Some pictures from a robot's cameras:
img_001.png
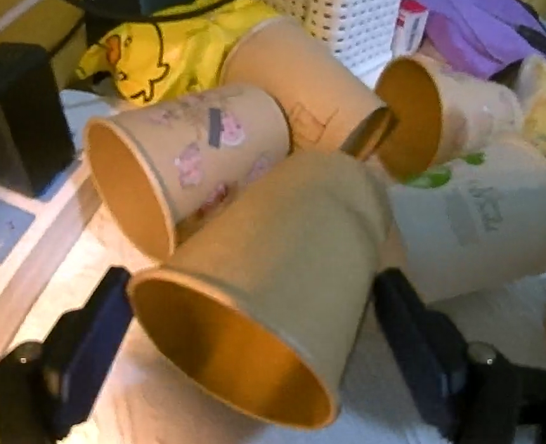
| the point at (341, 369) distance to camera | 9.1 cm |
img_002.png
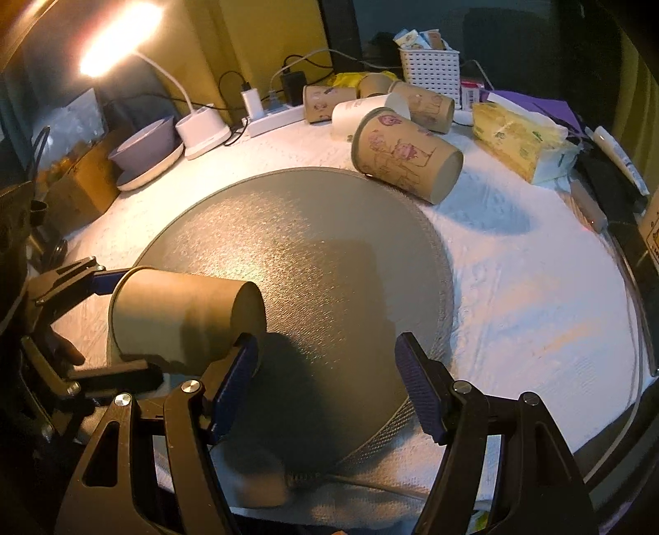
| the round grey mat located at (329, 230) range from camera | 19.8 cm |
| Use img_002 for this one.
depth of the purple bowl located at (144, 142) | 33.0 cm |
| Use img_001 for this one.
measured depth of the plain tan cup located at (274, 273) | 9.2 cm |
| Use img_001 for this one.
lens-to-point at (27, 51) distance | 13.1 cm |
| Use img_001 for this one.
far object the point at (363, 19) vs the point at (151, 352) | the point at (363, 19) |
